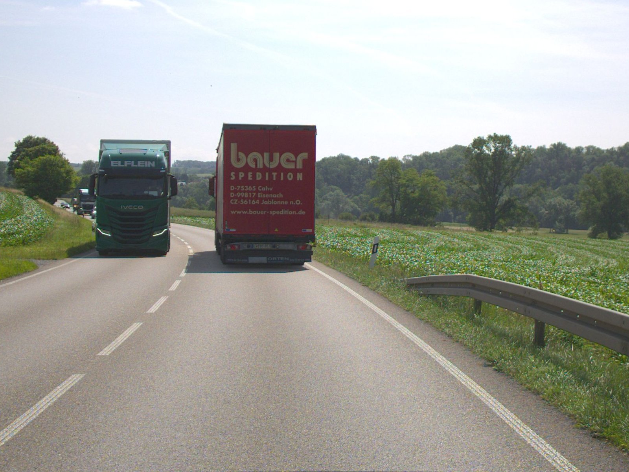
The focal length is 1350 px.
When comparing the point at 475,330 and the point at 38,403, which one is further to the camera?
the point at 475,330

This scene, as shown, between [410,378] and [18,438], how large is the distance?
437 centimetres

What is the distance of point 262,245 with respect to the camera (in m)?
35.8

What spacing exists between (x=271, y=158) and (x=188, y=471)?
28330 mm

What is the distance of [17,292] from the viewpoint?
83.9 ft

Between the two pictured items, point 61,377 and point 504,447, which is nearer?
point 504,447

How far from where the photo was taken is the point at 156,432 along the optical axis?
9385 millimetres

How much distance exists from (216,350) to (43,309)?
694 centimetres

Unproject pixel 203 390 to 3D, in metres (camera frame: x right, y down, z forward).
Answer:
(-0.95, 1.31, 11.50)

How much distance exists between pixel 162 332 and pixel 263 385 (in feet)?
17.7

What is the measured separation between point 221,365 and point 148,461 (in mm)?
5025

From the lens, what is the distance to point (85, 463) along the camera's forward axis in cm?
812

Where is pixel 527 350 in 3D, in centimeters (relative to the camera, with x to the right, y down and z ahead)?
(210, 112, 1325)

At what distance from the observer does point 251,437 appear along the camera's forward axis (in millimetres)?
9048

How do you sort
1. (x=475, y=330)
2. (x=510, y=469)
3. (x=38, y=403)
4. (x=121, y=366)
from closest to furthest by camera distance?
(x=510, y=469) < (x=38, y=403) < (x=121, y=366) < (x=475, y=330)

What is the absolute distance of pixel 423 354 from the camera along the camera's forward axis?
14.4m

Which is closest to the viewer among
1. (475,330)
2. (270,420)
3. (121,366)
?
(270,420)

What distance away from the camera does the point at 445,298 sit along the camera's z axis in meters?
21.1

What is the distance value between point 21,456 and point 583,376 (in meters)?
5.12

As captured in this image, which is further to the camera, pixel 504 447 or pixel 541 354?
pixel 541 354

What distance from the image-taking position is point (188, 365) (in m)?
13.4

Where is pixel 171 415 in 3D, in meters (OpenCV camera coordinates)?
(-1.08, 1.34, 10.16)

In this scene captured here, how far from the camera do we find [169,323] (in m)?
18.4
